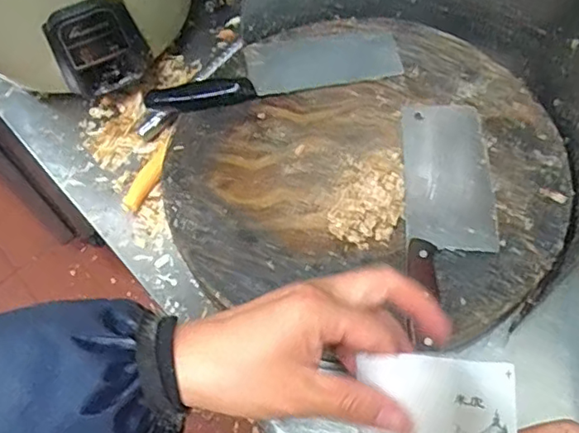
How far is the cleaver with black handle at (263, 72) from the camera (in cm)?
69.6
